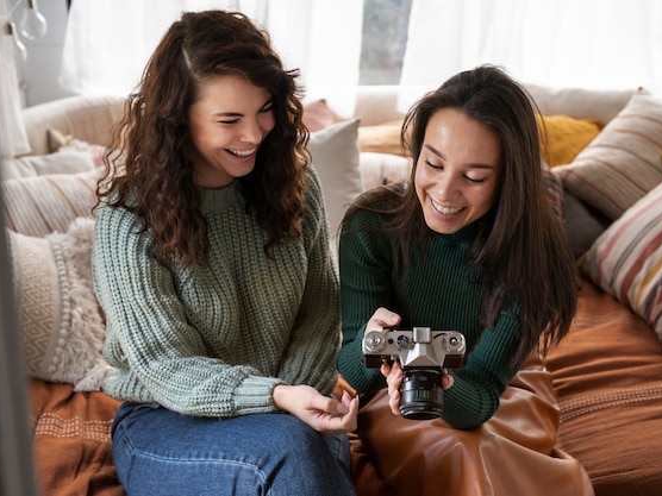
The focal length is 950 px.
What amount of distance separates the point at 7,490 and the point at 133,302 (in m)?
0.91

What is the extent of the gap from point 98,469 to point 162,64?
649mm

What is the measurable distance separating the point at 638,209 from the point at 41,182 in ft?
4.57

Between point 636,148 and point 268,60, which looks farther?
point 636,148

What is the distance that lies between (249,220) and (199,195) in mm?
98

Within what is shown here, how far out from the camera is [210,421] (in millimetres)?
1363

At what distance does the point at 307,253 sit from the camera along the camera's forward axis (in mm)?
1573

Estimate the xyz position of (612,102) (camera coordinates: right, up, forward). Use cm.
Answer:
(83, 43, 282)

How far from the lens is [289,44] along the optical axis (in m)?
2.77

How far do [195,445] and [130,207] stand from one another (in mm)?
359

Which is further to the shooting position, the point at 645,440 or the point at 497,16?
the point at 497,16

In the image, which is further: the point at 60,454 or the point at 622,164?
the point at 622,164

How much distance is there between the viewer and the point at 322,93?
2.82 metres

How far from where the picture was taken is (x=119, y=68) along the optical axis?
2.77m

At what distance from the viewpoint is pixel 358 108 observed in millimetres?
2919

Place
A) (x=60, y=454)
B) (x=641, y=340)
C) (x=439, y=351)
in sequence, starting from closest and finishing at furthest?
(x=439, y=351), (x=60, y=454), (x=641, y=340)

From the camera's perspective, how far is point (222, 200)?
58.1 inches

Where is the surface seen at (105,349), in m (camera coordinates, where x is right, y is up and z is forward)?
(-0.35, -0.16, 1.47)

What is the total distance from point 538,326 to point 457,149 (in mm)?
301

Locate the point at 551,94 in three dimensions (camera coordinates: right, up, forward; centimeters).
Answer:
(66, 46, 286)

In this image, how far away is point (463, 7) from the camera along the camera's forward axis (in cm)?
287

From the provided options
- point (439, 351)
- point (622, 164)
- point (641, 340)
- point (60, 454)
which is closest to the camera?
point (439, 351)

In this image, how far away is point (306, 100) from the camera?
2847mm
